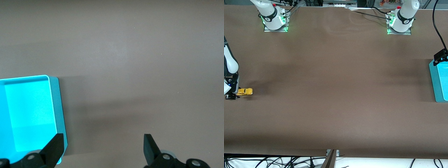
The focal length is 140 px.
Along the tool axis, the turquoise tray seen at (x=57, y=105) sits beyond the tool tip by 13 inches.
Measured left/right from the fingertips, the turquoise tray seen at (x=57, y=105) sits 8 inches left.
